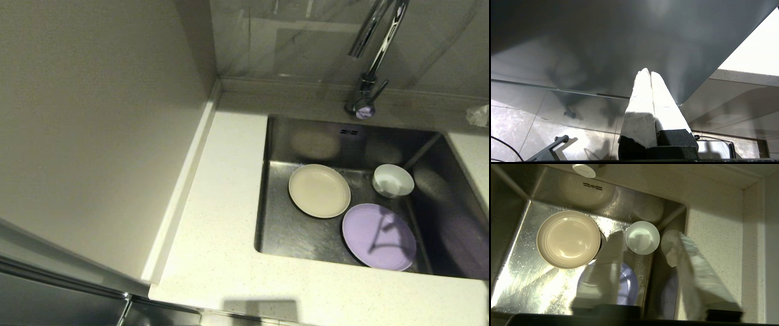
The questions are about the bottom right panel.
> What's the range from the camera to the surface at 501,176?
35.5 cm
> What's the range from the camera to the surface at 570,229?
50.1 cm
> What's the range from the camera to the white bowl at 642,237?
54.3 cm
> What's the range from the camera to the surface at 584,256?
49.5 cm
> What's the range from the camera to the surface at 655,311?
41.8 cm
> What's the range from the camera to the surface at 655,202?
39.5 cm
